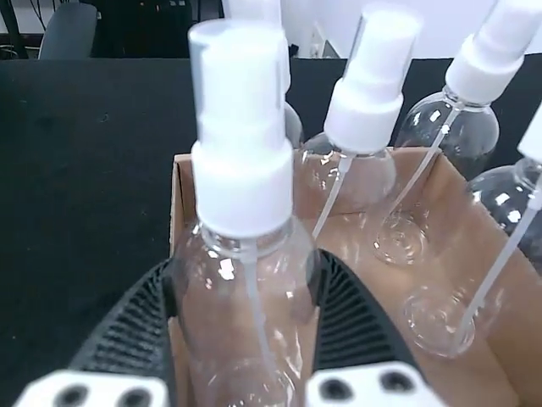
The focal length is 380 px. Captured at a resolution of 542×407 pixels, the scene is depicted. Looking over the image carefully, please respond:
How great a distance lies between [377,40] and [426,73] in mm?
292

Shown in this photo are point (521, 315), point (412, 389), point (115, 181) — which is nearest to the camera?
point (412, 389)

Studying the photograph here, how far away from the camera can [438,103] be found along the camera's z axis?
18.3 cm

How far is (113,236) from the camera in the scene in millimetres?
223

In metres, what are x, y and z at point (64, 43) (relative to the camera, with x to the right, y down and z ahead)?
(-0.291, -0.225, 0.556)

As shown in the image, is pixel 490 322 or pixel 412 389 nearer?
pixel 412 389

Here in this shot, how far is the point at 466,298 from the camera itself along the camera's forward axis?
8.05 inches

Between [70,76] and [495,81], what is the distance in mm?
317

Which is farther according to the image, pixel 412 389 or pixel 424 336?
pixel 424 336

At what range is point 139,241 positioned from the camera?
22.2 cm

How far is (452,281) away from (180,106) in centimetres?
23.2

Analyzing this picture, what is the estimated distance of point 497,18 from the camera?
5.32 inches

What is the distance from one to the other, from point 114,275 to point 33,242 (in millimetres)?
54

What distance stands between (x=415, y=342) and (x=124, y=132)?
23.4 centimetres

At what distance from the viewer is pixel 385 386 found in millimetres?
75

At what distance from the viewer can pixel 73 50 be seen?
0.546 m

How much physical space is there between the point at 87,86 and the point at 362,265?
0.860 feet

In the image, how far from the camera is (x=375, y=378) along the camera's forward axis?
76mm

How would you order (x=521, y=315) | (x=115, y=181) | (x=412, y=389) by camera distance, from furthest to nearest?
(x=115, y=181)
(x=521, y=315)
(x=412, y=389)

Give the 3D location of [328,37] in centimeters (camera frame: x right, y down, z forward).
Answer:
(17.5, -45.7, 108.7)

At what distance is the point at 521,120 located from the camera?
328 millimetres

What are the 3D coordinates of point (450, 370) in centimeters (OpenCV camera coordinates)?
(8.7, 8.1, 18.2)

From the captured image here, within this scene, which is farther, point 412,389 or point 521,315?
point 521,315
